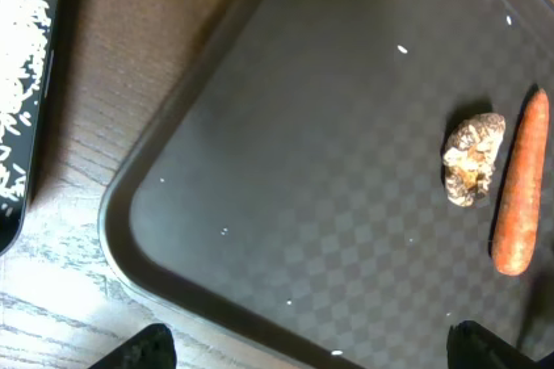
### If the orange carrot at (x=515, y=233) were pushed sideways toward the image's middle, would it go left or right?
Left.

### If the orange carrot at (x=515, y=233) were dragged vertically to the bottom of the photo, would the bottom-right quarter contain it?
Yes.

